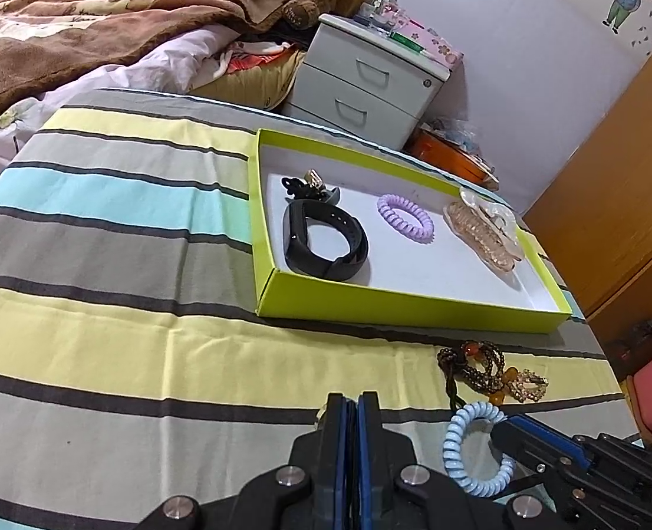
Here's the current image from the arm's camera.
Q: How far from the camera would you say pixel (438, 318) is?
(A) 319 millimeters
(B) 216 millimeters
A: (B) 216 millimeters
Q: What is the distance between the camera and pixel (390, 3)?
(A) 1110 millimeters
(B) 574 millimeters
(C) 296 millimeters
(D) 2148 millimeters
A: (A) 1110 millimeters
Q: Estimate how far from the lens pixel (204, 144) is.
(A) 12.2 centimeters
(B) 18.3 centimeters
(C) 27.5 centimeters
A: (C) 27.5 centimeters
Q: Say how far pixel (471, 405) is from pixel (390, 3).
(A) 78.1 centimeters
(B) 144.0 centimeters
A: (B) 144.0 centimeters
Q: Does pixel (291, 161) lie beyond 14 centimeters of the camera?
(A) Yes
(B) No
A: (A) Yes
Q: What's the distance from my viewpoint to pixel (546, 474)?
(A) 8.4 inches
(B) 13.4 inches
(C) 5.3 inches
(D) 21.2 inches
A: (C) 5.3 inches
